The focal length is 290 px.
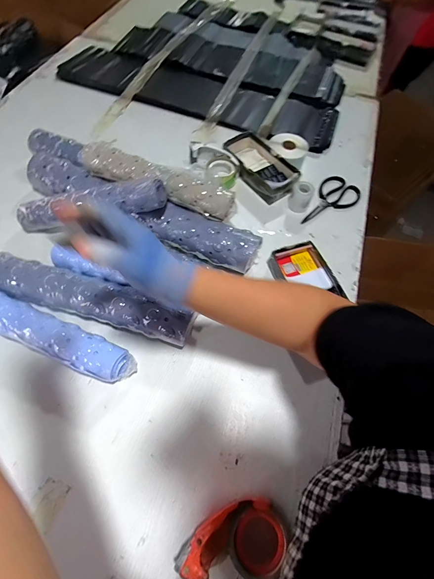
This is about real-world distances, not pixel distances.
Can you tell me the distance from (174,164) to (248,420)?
710 millimetres

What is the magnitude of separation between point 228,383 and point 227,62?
1.153m

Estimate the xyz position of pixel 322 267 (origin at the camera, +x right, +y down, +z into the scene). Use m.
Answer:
(0.235, -0.049, 0.644)

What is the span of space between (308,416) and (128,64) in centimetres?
126.2

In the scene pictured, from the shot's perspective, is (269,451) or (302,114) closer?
(269,451)

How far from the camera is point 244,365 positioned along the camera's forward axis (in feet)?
1.912

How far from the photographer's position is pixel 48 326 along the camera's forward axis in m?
0.532

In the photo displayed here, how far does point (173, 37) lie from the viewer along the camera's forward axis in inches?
42.84

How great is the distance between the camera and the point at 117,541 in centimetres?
44.3

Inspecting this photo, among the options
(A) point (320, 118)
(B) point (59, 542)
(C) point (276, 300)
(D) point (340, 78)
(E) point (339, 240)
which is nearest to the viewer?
(C) point (276, 300)

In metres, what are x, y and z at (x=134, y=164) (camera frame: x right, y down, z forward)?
(-0.182, -0.277, 0.637)

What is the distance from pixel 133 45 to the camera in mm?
1071

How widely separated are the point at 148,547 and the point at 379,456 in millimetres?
401

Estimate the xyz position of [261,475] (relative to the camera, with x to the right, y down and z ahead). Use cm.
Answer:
(7.6, 31.9, 49.2)

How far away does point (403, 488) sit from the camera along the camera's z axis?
8.43 inches

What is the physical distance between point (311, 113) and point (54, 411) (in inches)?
42.24

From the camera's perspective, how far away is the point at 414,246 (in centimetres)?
109.9

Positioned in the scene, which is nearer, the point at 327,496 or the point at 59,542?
the point at 327,496

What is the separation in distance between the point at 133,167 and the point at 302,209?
42.9cm

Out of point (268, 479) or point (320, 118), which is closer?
point (268, 479)

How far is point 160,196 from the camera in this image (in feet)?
1.894

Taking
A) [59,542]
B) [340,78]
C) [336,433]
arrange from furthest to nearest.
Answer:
[340,78], [336,433], [59,542]

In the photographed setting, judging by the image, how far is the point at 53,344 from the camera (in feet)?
1.706
